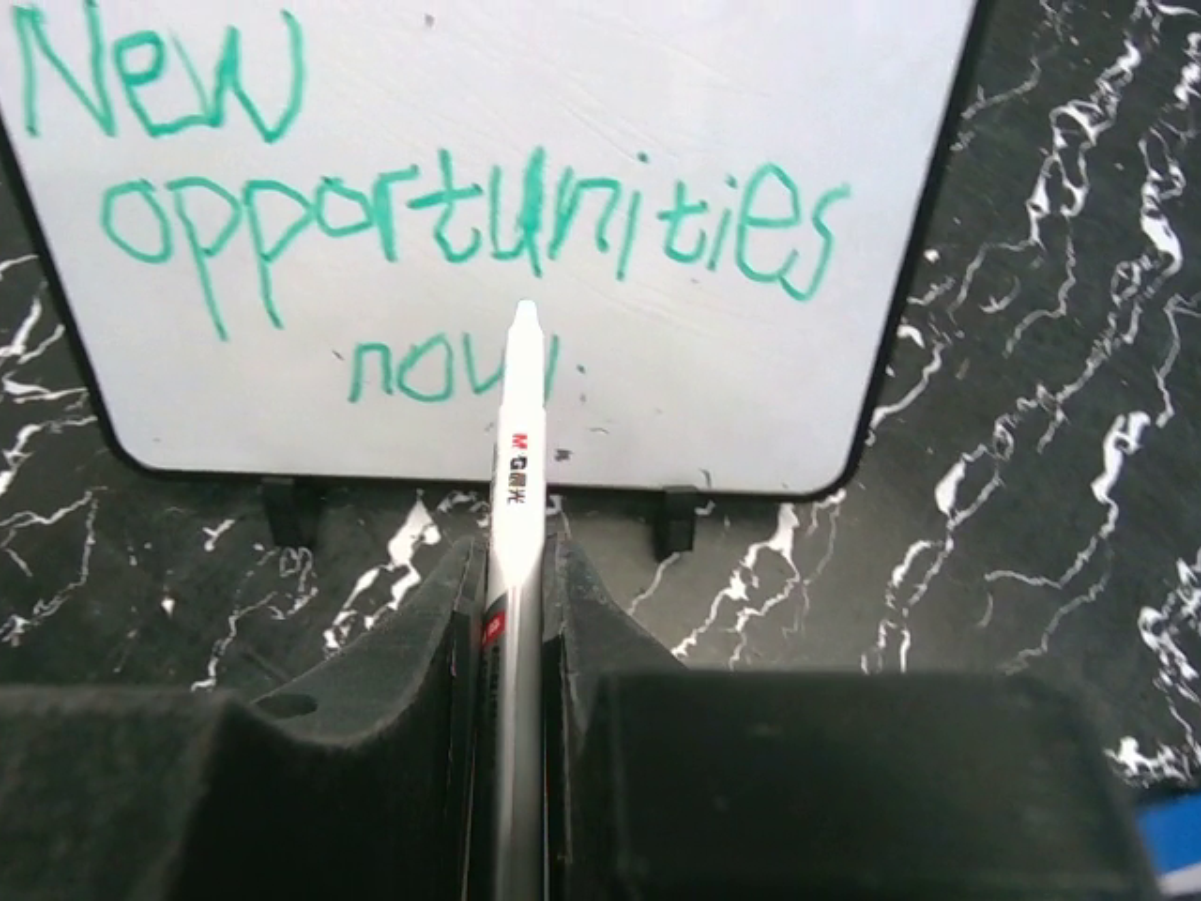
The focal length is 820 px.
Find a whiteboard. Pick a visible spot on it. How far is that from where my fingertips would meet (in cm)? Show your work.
Where the fingertips would meet: at (515, 555), depth ≈ 14.9 cm
Whiteboard: at (327, 173), depth ≈ 25.7 cm
Ahead = object depth - fingertip depth = 25.7 - 14.9 = 10.8 cm
Right of the fingertips ≈ -6.5 cm
Down from the fingertips ≈ -10.8 cm
Total distance = √(ahead² + right² + down²) = √(10.8² + (-6.5)² + (-10.8)²) = 16.6 cm
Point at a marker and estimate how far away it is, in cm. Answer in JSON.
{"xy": [509, 761], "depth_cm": 11.0}
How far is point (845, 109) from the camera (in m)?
0.241
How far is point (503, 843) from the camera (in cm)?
10.4
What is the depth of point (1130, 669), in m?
0.337
